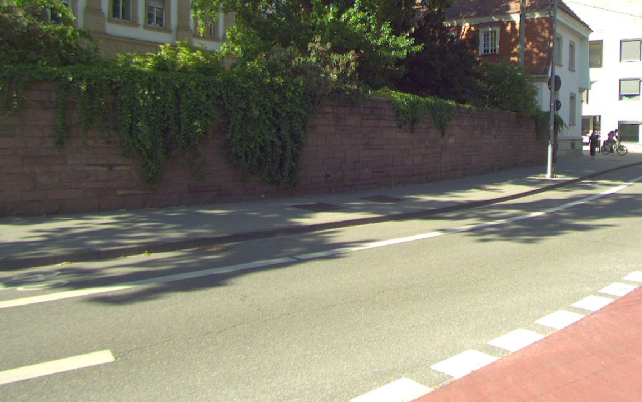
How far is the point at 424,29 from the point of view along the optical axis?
68.3 ft

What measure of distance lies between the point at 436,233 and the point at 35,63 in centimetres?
735

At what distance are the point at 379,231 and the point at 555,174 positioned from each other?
12431 mm

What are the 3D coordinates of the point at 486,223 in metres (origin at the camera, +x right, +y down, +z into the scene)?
(3.06, 0.41, 10.02)

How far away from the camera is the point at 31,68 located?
31.6ft

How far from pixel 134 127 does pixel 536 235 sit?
7.32 meters

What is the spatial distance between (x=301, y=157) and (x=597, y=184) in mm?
10434

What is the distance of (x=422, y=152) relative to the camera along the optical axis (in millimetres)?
16312

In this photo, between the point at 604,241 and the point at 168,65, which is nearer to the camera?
the point at 604,241

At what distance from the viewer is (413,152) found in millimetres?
15922

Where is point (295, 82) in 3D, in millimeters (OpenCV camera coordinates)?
(-556, -2582, 12434)

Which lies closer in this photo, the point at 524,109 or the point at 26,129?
the point at 26,129

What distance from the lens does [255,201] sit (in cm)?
1182

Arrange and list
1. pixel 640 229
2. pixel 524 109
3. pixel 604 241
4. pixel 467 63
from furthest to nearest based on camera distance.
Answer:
pixel 524 109 > pixel 467 63 > pixel 640 229 > pixel 604 241

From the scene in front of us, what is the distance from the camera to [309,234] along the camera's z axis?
9.13 metres

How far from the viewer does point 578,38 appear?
107 ft

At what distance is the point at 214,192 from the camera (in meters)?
11.6

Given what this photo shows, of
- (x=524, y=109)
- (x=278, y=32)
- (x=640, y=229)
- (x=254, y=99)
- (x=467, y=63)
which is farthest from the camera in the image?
(x=524, y=109)

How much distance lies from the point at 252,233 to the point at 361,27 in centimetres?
914

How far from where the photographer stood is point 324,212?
1076 cm

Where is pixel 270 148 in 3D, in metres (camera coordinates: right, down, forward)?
(-1.07, -1.08, 11.91)

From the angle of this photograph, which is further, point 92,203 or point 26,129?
point 92,203

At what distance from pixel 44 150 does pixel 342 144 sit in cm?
650
